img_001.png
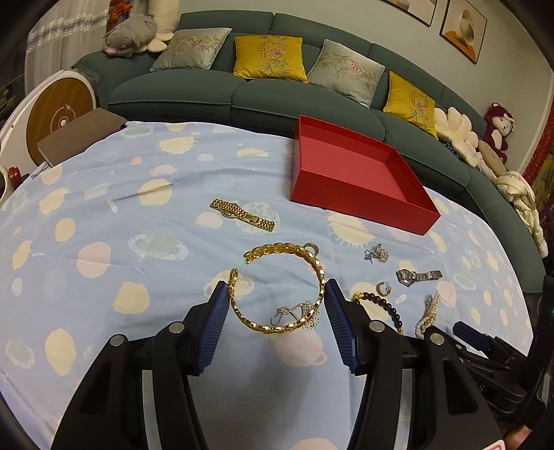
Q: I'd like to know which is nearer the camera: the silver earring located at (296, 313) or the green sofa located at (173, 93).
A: the silver earring
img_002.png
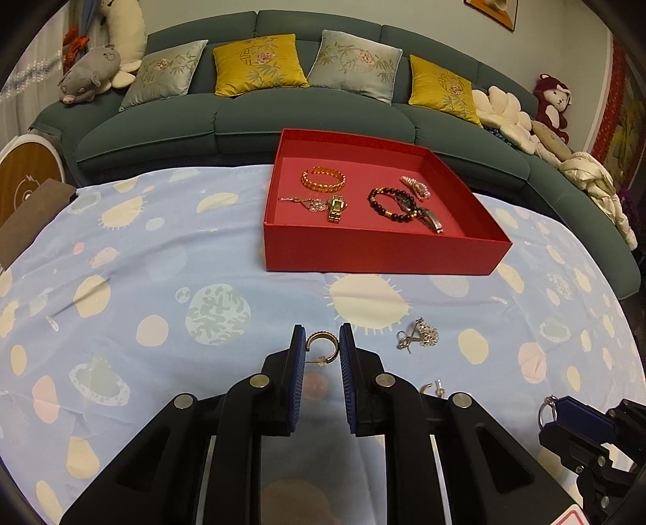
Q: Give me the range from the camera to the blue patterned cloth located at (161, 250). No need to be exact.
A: around 20cm
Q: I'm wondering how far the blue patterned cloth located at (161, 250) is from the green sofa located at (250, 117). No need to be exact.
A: around 68cm
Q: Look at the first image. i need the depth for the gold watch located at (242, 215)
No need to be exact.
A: around 24cm
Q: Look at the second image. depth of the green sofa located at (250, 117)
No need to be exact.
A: around 67cm
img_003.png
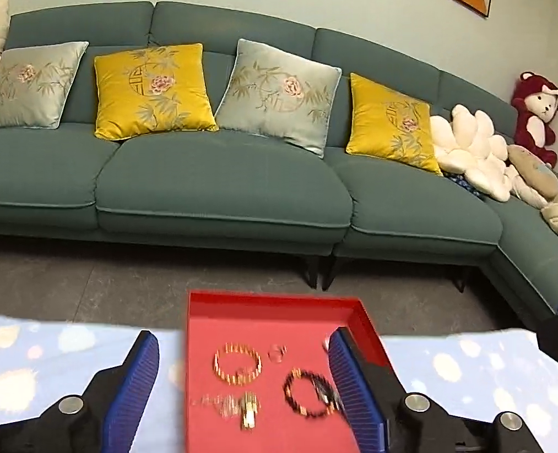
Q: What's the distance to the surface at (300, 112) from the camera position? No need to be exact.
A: around 117cm
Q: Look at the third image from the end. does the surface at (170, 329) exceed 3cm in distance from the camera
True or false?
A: true
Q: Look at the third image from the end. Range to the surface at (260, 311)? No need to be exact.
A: around 17cm
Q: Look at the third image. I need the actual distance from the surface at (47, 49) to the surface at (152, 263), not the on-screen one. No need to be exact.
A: around 94cm
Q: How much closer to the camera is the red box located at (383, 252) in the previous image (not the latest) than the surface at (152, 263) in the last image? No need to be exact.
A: 88cm
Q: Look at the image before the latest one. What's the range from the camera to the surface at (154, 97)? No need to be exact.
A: around 74cm
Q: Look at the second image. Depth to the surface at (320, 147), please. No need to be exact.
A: around 35cm
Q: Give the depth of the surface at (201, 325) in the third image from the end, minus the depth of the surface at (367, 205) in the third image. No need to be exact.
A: -90cm
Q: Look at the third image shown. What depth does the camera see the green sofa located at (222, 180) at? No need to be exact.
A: around 88cm
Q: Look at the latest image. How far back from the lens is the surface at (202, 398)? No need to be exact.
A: around 33cm
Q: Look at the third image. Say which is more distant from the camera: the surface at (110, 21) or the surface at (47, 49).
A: the surface at (110, 21)
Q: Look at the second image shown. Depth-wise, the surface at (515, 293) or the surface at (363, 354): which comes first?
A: the surface at (363, 354)
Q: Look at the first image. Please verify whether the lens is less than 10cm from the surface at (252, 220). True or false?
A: false
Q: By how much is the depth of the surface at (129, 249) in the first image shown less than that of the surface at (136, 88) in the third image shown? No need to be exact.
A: 84cm
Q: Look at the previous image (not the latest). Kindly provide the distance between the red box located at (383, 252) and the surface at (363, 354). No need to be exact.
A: around 11cm
